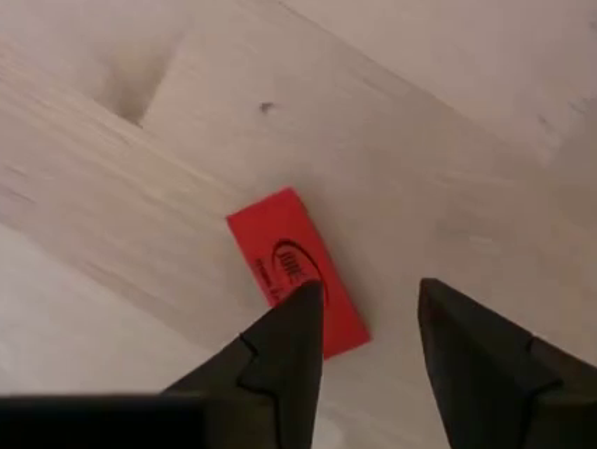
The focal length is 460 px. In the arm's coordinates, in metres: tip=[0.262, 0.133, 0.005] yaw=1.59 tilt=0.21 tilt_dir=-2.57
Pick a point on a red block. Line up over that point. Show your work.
Red block: at (273, 230)
Going straight down, the gripper lands at: (378, 278)
Gap right in the picture ≈ -0.027 m
Gap up in the picture ≈ 0.014 m
Picture right, in the arm's axes = (cos(yaw), sin(yaw)) = (cos(1.59), sin(1.59)) = (-0.019, 1.000)
Picture up, in the arm's axes = (-sin(yaw), cos(yaw)) = (-1.000, -0.019)
Move = gap right × picture right + gap up × picture up = -0.027 × (-0.019, 1.000) + 0.014 × (-1.000, -0.019) = (-0.013, -0.027) m
Goal = tip + move = (0.262, 0.133) + (-0.013, -0.027) = (0.249, 0.106) m
Distance to move = √((-0.013)² + (-0.027)²) = 0.030 m
Lined up before moving (within 0.02 m)? 0.030 ≥ 0.02, so no
